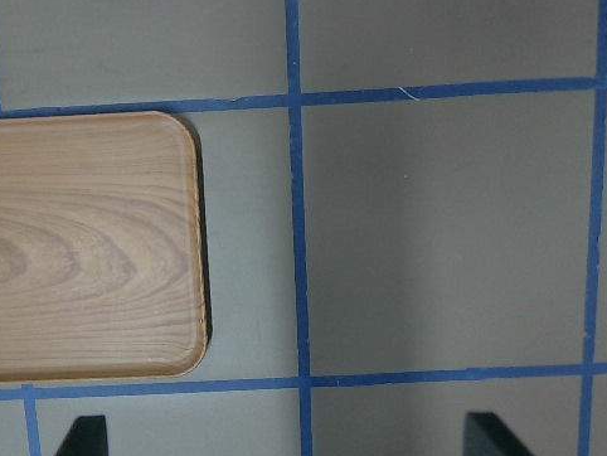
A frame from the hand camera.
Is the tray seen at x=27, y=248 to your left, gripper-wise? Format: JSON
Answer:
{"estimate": true}
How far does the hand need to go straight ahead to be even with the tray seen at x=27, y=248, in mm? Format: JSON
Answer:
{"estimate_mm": 332}
